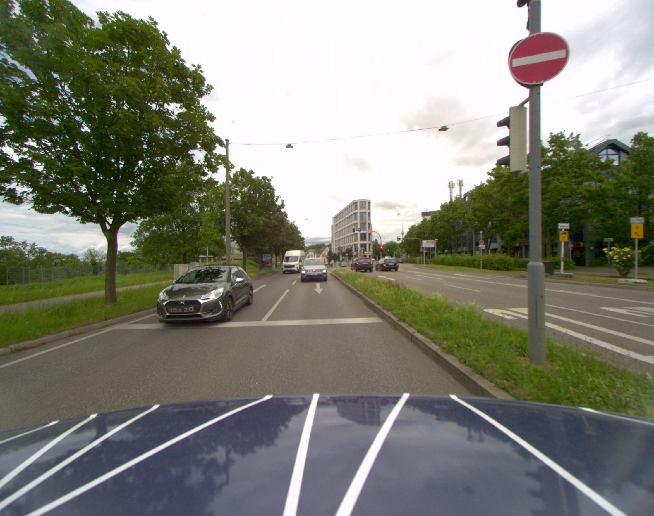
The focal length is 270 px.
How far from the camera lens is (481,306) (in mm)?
8536

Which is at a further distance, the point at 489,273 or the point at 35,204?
the point at 489,273

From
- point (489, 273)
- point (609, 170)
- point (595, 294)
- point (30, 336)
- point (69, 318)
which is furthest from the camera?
point (609, 170)

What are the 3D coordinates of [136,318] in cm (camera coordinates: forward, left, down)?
(750, 557, 176)

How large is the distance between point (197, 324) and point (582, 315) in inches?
386

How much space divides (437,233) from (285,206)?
164 feet

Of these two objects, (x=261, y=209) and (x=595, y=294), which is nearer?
(x=595, y=294)

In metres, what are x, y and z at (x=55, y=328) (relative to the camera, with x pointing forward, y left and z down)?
(5.81, 6.22, 1.61)

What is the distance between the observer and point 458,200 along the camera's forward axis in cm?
6023

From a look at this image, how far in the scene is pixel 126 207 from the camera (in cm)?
783

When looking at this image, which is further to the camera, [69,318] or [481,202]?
[481,202]

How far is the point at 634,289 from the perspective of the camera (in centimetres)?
1140

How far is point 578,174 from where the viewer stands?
87.0 ft

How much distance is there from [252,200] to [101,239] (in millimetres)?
18596

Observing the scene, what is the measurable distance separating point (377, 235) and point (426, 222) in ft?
146

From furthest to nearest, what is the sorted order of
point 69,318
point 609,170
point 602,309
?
point 609,170 > point 602,309 > point 69,318

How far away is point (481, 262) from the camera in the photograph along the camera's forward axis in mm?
29547

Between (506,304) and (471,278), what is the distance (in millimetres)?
11681

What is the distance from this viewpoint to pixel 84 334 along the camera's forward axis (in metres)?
5.88

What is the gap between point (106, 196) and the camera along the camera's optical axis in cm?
721

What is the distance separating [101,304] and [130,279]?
11.8 meters

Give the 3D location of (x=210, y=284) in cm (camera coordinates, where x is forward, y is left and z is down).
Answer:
(829, 372, 84)

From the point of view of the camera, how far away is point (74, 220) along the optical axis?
7545 mm
